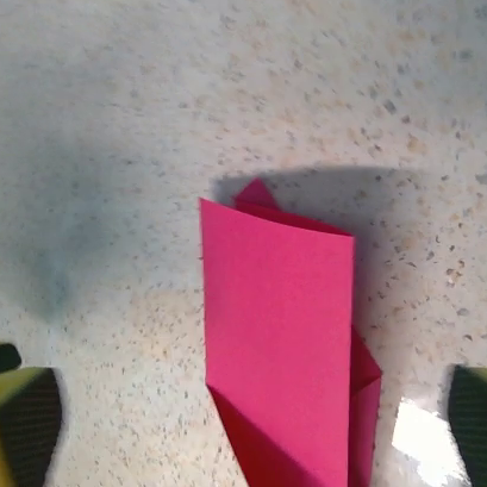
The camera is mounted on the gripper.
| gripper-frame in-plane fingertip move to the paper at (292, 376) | right by 1.5 centimeters, then down by 6.1 centimeters |
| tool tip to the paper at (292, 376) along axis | 6.5 centimeters |
